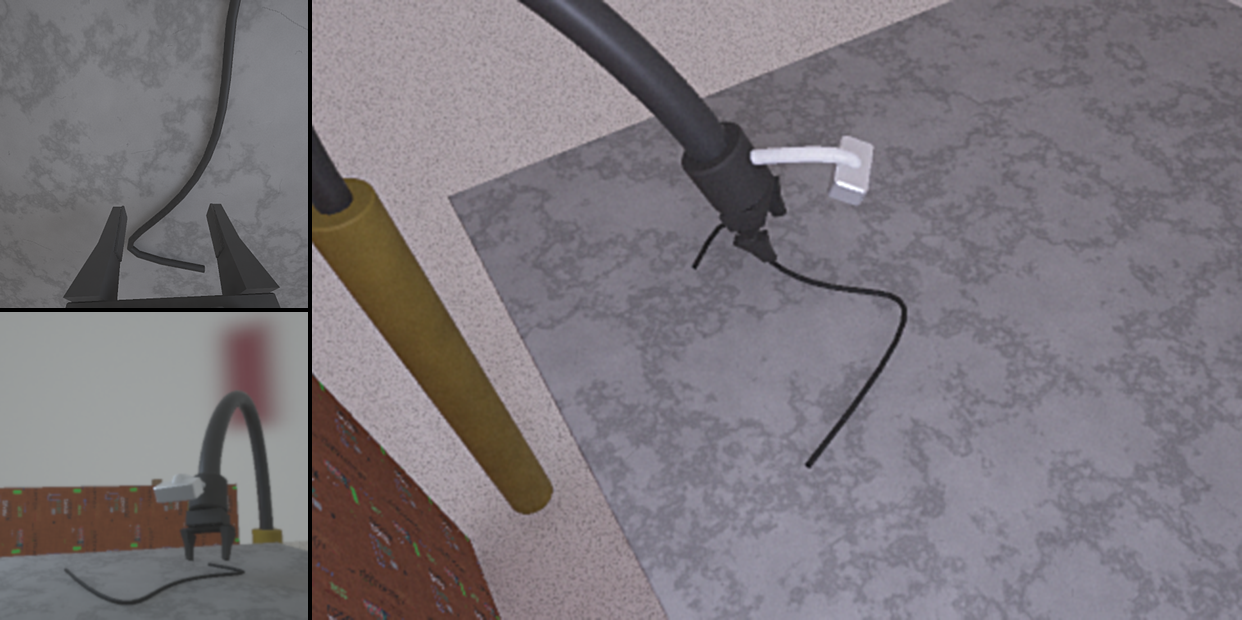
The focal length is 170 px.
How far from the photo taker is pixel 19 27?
0.404 feet

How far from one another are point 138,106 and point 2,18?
107mm

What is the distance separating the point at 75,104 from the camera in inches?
5.28

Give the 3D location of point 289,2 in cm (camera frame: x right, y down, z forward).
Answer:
(8.0, -9.0, 9.6)

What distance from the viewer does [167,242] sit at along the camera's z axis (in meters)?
0.16

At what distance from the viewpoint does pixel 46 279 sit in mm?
201

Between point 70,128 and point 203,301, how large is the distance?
0.456ft

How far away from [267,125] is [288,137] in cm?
1.8

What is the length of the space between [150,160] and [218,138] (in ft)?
0.18

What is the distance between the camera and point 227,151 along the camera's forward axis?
0.421ft

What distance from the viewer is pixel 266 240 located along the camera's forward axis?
147 mm

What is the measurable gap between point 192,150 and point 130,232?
99mm

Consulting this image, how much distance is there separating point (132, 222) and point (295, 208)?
0.463 feet

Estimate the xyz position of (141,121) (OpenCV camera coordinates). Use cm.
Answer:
(-0.9, -2.5, 13.1)

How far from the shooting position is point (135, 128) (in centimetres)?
13.3

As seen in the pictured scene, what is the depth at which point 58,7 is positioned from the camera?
11.6 centimetres

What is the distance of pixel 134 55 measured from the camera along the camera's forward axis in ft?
0.39

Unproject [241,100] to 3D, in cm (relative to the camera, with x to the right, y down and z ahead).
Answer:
(6.2, -3.8, 11.6)
